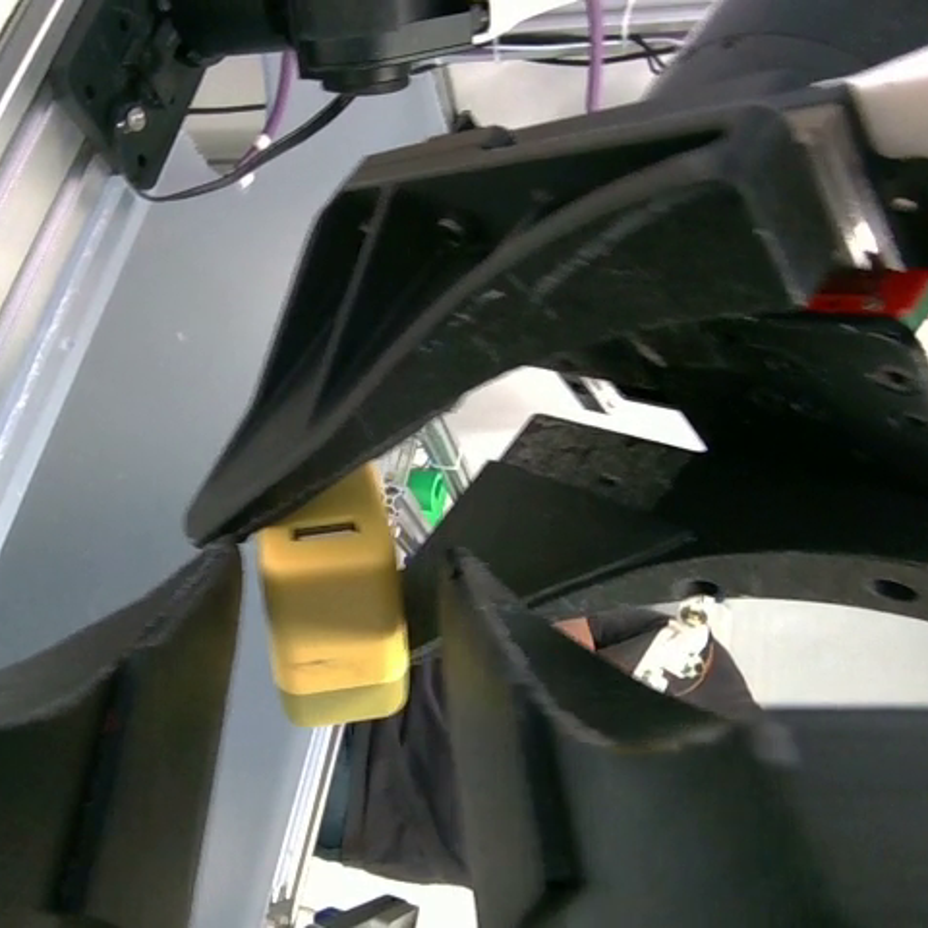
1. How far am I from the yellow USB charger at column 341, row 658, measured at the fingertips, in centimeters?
1.9 centimeters.
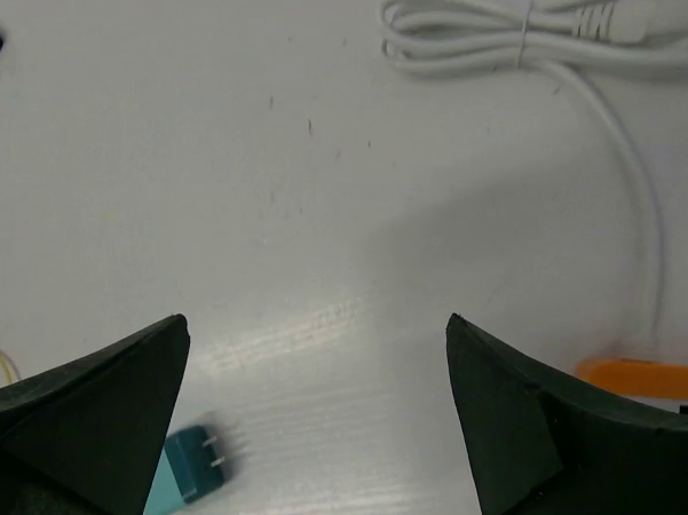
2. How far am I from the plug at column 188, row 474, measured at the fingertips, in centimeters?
16.6 centimeters.
